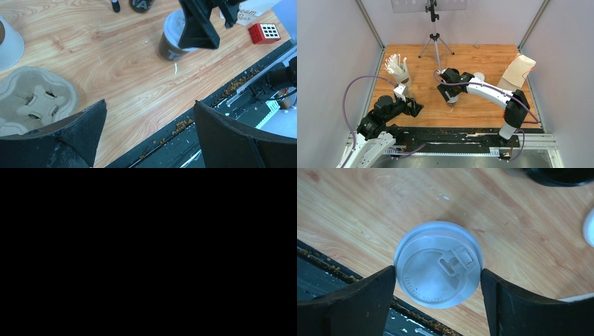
What is the depth gap between the gripper fingertips and the brown pulp carrier tray near (35, 102), along the approach direction only? Use m. Answer in JSON.
Answer:
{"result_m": 0.062}
How much left-right adjustment before the fingers are lined up with the brown pulp carrier tray near (35, 102)? Use m. Answer in JSON. Count right as positive.
Answer:
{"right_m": -0.203}
